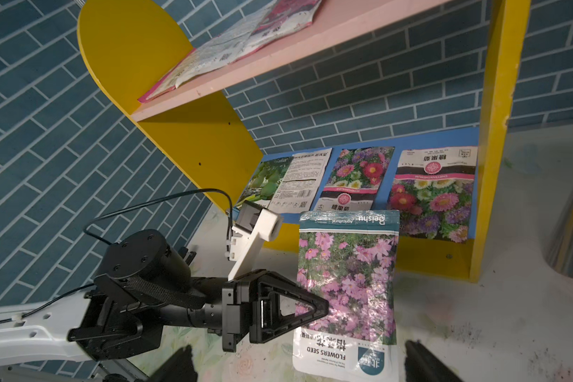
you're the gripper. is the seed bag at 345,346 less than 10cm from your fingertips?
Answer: No
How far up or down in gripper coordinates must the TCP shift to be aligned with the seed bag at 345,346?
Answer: Down by 14.0cm
